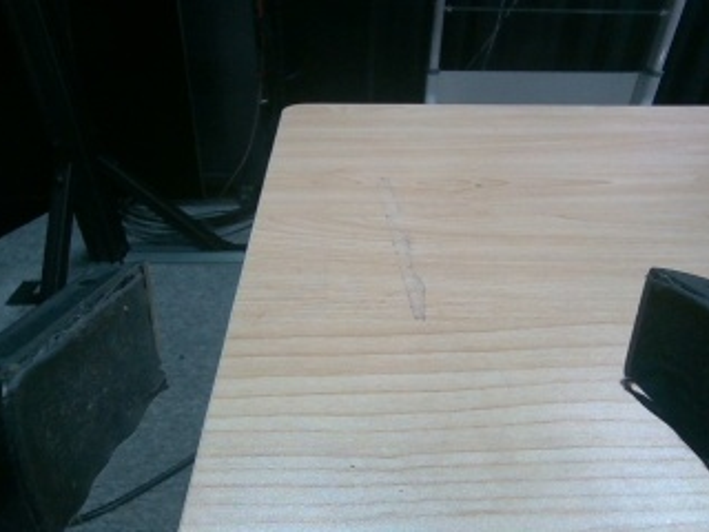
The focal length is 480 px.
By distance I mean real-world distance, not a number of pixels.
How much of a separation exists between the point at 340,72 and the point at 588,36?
23.25 inches

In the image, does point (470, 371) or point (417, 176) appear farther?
point (417, 176)

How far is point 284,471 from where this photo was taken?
0.156 meters

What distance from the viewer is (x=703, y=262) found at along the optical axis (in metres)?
0.256

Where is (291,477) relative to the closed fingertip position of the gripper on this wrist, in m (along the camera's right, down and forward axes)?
(-0.028, 0.061, 0.041)

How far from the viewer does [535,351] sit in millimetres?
203

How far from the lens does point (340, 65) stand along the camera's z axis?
1205 mm

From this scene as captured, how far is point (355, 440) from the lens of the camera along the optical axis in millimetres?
166

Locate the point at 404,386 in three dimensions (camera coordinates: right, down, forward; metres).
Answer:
(0.019, 0.047, 0.187)

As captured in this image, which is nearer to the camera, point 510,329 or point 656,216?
point 510,329

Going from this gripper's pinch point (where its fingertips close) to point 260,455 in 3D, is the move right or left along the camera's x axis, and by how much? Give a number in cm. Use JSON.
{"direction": "left", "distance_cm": 4.0}

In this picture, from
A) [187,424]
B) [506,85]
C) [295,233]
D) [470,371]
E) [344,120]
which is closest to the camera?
[470,371]

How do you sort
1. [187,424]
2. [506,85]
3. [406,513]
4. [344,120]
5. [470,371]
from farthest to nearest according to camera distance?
[506,85] → [187,424] → [344,120] → [470,371] → [406,513]

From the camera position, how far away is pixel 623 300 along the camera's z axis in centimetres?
23.1

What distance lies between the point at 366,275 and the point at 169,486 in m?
0.533

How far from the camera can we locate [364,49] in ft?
3.905

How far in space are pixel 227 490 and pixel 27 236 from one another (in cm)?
123.4

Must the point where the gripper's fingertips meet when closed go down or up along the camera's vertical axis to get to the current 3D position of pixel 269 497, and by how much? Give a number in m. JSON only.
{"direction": "down", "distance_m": 0.065}

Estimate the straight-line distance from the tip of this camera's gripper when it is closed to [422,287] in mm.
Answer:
126

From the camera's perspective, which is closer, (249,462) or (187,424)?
(249,462)

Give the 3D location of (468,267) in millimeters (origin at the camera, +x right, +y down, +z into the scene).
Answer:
(59, 1, 251)

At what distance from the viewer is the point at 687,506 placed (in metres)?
0.149

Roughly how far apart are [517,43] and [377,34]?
1.093 feet

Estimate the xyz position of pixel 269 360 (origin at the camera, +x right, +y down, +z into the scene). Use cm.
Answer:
(-3.5, 3.9, 19.7)

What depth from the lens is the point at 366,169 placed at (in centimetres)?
33.7

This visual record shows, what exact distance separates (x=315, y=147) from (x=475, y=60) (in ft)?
2.951

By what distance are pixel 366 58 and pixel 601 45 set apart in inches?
21.66
